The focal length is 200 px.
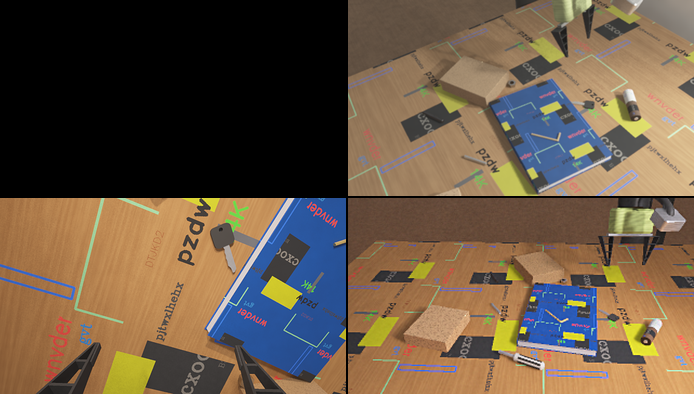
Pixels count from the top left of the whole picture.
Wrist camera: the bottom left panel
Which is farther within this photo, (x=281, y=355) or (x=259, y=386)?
(x=259, y=386)

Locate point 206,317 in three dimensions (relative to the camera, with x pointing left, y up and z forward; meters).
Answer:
(-0.038, -0.023, 0.223)

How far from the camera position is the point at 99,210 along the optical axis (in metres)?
0.181

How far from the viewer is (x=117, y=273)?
0.200 meters

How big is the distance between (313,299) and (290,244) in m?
0.068

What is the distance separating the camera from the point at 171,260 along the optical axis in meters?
0.200

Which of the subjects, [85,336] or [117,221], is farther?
[85,336]

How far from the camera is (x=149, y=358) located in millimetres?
232

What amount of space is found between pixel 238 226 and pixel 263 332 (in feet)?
0.375

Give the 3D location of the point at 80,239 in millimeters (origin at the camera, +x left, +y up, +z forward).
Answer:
(86, 52, 187)

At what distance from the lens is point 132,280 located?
0.203 m

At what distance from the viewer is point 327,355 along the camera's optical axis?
0.771 ft

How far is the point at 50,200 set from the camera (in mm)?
175

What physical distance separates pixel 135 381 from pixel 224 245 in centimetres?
18.5

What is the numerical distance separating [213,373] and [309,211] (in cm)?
19.9

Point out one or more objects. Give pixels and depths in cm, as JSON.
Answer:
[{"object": "key", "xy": [224, 242], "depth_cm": 19.6}, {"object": "book", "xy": [290, 290], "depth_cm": 20.5}]

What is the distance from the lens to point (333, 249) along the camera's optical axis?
0.196 meters
